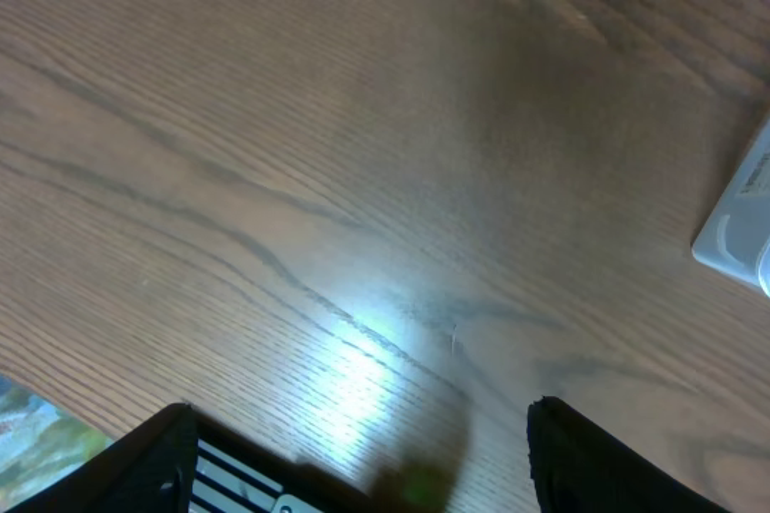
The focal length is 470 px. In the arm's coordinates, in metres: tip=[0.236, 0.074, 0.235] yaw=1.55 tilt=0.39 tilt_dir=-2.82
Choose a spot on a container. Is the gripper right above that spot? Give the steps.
Container: at (765, 241)
Spot straight below the gripper: (423, 273)
Gap right in the image ≈ 0.168 m
Gap up in the image ≈ 0.032 m
Image right, in the arm's axes = (cos(yaw), sin(yaw)) = (cos(1.55), sin(1.55)) = (0.021, 1.000)
Image up, in the arm's axes = (-sin(yaw), cos(yaw)) = (-1.000, 0.021)
Move = gap right · image right + gap up · image up = 0.168 · (0.021, 1.000) + 0.032 · (-1.000, 0.021) = (-0.028, 0.169) m
New position = tip + move = (0.236, 0.074) + (-0.028, 0.169) = (0.208, 0.243) m
Distance to move = √((-0.028)² + 0.169²) = 0.171 m
Lined up (within 0.02 m)? 0.171 ≥ 0.02, so no
